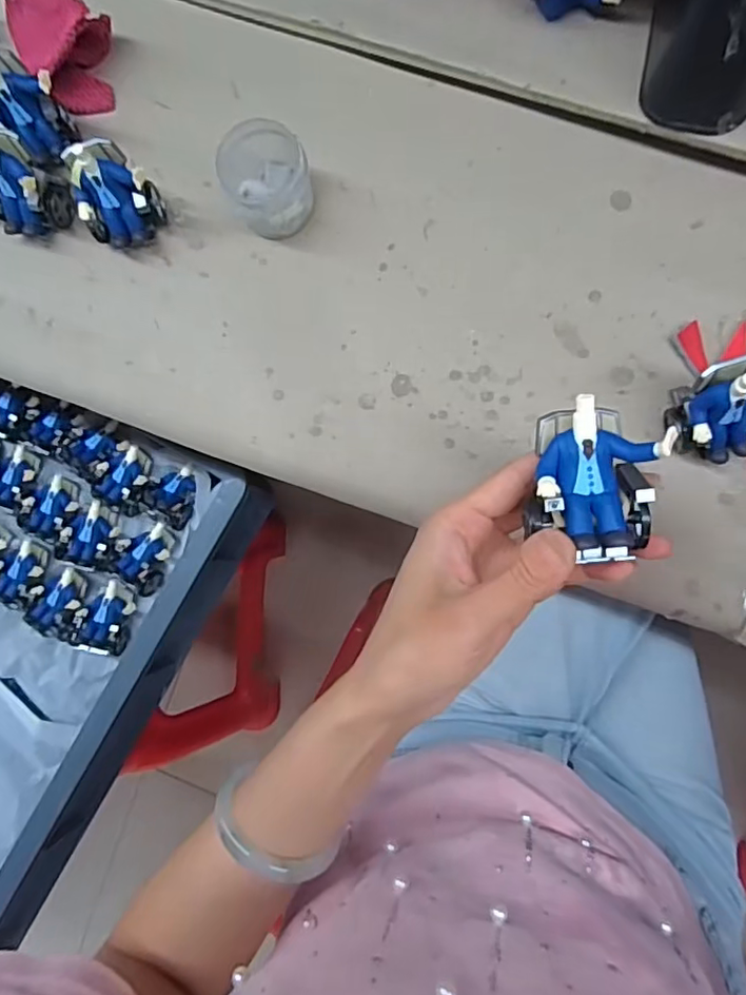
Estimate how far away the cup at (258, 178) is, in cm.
37.4
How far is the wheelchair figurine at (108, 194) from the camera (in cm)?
38.3
